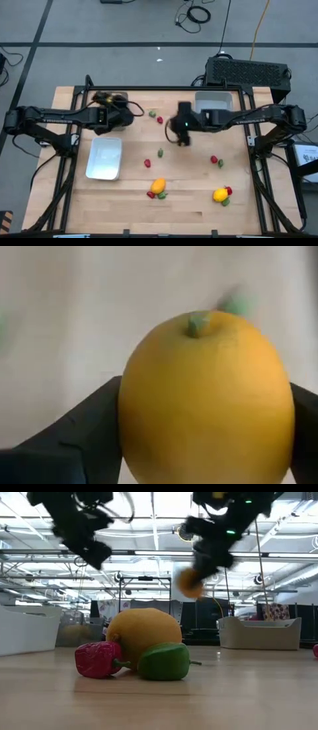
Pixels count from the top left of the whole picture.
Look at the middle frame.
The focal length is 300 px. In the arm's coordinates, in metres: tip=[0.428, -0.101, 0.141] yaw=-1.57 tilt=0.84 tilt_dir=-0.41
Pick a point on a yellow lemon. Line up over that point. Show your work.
Yellow lemon: pixel (202, 401)
Where the gripper would land: (203, 391)
Error right in the image ≈ -0.017 m
Error up in the image ≈ -0.010 m
Image right, in the arm's axes = (cos(yaw), sin(yaw)) = (cos(-1.57), sin(-1.57)) = (0.001, -1.000)
Image up, in the arm's axes = (-sin(yaw), cos(yaw)) = (1.000, 0.001)
Move = error right × image right + error up × image up = -0.017 × (0.001, -1.000) + (-0.010) × (1.000, 0.001) = (-0.010, 0.017) m
Goal = tip + move = (0.428, -0.101) + (-0.010, 0.017) = (0.418, -0.084) m
Length of the move = √((-0.010)² + 0.017²) = 0.01972 m
Lined up to begin with (within 0.02 m)? 0.01972 < 0.02, so yes
